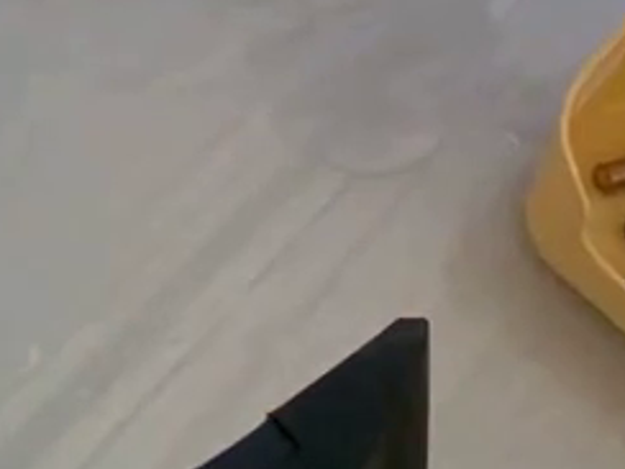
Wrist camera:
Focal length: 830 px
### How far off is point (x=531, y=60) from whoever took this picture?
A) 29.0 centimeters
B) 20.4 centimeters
A

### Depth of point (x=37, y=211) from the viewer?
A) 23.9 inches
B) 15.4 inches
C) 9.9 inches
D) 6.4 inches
C

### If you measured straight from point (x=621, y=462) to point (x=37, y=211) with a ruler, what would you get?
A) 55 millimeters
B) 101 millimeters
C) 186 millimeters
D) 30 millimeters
C

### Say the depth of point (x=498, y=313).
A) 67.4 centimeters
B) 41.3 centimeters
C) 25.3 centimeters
C

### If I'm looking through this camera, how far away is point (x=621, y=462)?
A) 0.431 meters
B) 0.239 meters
B

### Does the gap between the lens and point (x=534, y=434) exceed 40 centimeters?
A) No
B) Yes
A

